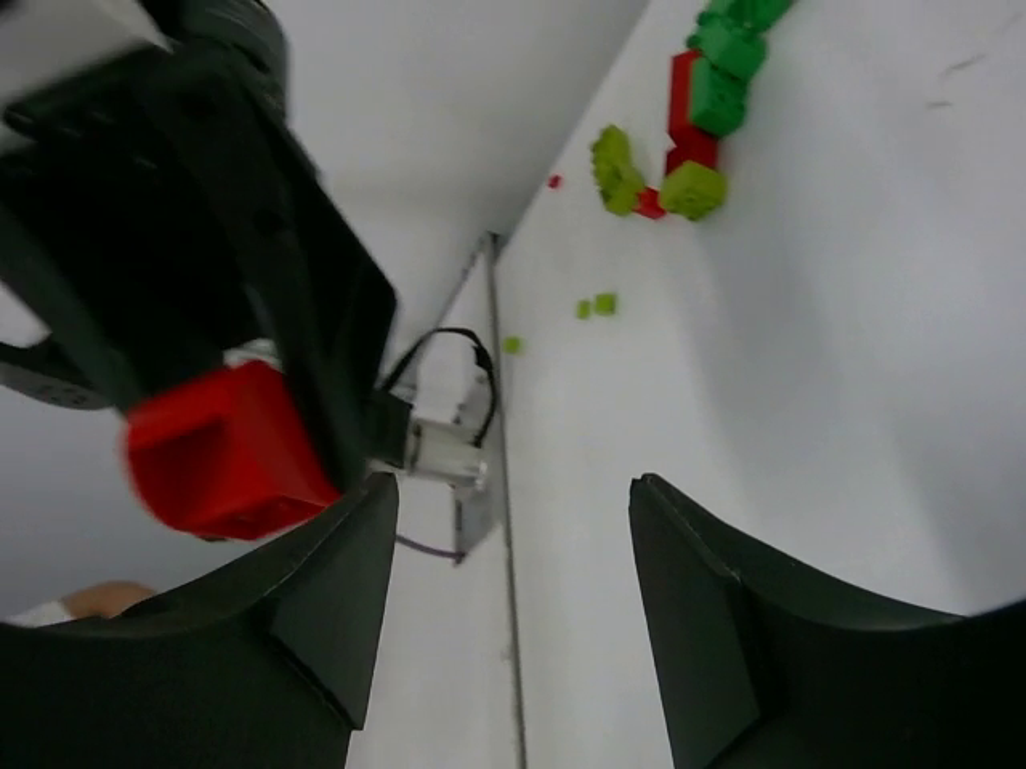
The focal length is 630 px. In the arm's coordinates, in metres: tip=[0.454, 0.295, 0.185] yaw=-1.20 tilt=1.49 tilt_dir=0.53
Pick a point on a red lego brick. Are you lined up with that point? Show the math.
Red lego brick: pixel (218, 452)
Where the gripper would land if lowered straight down: (1001, 572)
Error right in the picture ≈ -0.036 m
Error up in the picture ≈ 0.011 m
Picture right, in the arm's axes = (cos(yaw), sin(yaw)) = (cos(-1.20), sin(-1.20)) = (0.362, -0.932)
Picture up, in the arm's axes = (-sin(yaw), cos(yaw)) = (0.932, 0.362)
Move = error right × picture right + error up × picture up = -0.036 × (0.362, -0.932) + 0.011 × (0.932, 0.362) = (-0.003, 0.038) m
Goal = tip + move = (0.454, 0.295) + (-0.003, 0.038) = (0.451, 0.333) m
Length of the move = √((-0.003)² + 0.038²) = 0.038 m
Lined up (within 0.02 m)? 0.038 ≥ 0.02, so no
